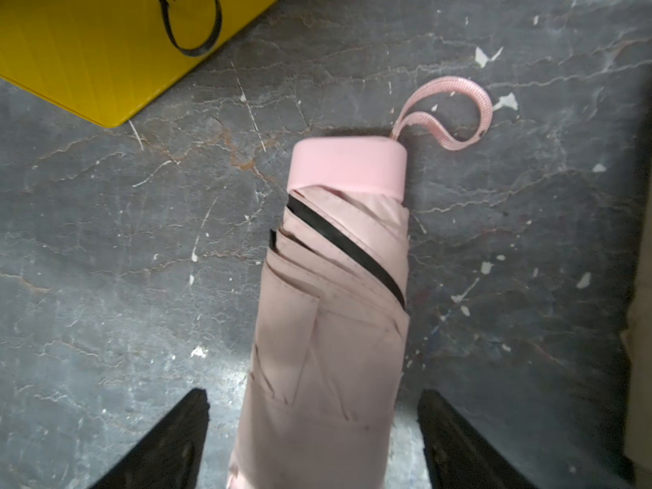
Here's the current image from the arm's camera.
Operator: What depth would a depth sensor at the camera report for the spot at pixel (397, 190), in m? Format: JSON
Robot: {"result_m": 0.115}
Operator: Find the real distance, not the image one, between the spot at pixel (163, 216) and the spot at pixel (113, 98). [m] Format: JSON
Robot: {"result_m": 0.069}
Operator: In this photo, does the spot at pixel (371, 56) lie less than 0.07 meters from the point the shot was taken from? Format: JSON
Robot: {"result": false}
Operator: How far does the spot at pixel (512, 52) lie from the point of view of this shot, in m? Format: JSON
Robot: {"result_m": 0.133}
